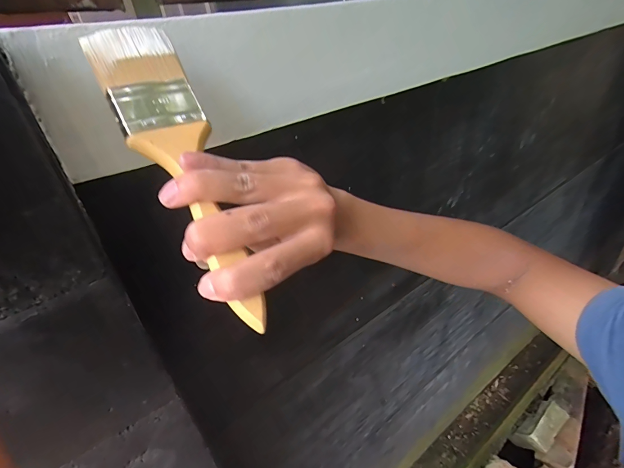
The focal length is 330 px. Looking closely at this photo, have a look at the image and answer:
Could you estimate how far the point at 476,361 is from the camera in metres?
1.231

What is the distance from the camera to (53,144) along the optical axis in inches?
8.68

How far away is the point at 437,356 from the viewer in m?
0.946

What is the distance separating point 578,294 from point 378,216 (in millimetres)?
193

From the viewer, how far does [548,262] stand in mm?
316

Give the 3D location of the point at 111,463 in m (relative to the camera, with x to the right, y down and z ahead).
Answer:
(-0.185, 0.212, 0.303)

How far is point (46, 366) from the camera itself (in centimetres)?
23.1

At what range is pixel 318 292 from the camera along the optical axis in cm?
52.0

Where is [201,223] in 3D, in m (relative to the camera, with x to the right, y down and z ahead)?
(-0.053, -0.005, 0.159)

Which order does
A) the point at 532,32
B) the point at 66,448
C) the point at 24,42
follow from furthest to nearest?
the point at 532,32
the point at 66,448
the point at 24,42

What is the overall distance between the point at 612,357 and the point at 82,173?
1.333ft

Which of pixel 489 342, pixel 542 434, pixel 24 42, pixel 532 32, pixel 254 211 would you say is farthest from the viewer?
pixel 542 434

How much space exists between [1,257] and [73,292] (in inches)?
1.74

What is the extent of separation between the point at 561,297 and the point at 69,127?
16.55 inches

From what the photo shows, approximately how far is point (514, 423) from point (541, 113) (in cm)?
131.1

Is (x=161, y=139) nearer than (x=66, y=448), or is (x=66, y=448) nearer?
(x=161, y=139)

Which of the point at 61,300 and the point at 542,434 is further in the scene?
the point at 542,434

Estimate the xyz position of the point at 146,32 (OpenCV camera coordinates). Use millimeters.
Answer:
(-104, -127, 206)

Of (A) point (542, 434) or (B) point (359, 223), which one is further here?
(A) point (542, 434)

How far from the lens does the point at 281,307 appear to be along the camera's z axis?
49.5 cm

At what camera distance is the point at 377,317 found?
2.129 ft

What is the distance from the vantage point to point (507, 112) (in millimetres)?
623

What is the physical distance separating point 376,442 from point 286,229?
0.977 metres
